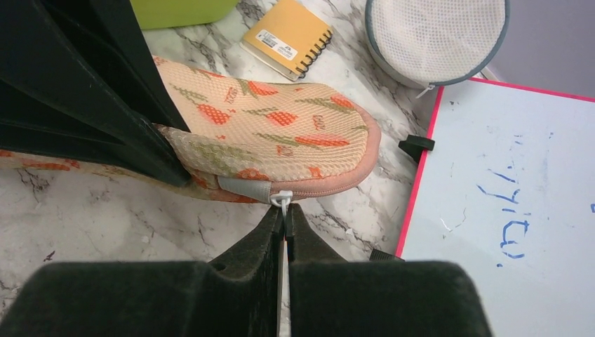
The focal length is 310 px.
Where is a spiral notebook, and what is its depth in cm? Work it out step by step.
Position in the image: (285, 40)
Opposite edges: (262, 18), (316, 58)
Size in the image = sqrt((316 - 262)^2 + (58 - 18)^2) = 67 px
Real size ≈ 8.2 cm
Distance = focal length * real size / size in the image = 310 * 8.2 / 67 = 37.9 cm
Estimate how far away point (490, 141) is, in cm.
34.8
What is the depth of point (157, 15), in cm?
29.7
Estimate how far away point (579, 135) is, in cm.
33.8
